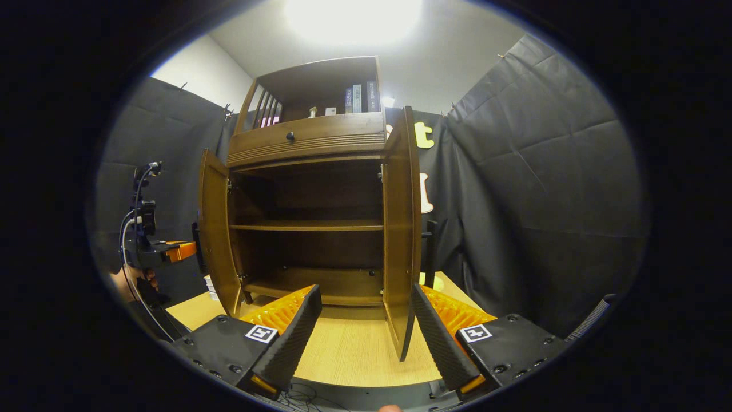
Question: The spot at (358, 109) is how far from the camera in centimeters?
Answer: 63.0

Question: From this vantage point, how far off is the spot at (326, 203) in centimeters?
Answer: 80.6

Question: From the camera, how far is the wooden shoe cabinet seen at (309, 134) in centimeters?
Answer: 49.5

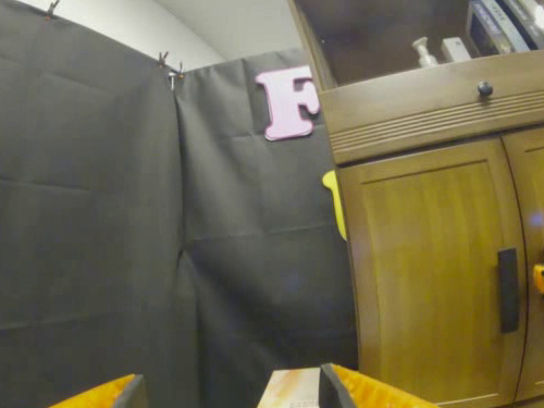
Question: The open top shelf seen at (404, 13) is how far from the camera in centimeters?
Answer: 94.5

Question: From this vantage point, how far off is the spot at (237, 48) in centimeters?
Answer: 303.2

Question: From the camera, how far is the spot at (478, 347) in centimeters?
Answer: 52.3

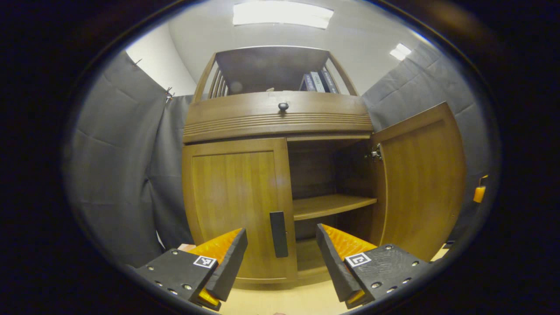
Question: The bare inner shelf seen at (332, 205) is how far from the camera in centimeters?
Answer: 41.9

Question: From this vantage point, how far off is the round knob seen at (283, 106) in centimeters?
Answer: 39.5

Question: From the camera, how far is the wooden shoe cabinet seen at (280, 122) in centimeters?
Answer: 40.1

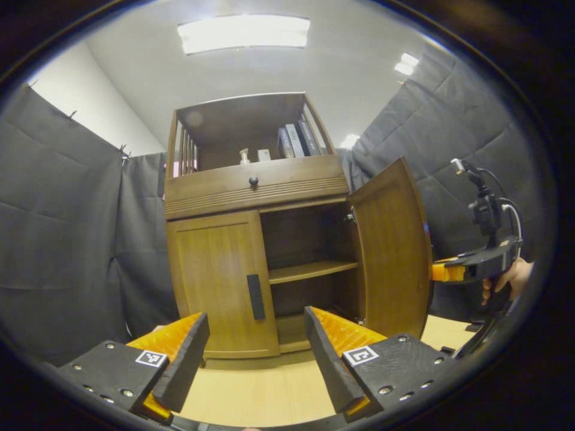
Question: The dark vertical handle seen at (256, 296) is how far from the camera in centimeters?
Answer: 51.6

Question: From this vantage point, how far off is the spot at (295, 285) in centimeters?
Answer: 85.1

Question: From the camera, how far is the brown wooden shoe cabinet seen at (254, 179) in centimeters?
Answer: 59.4

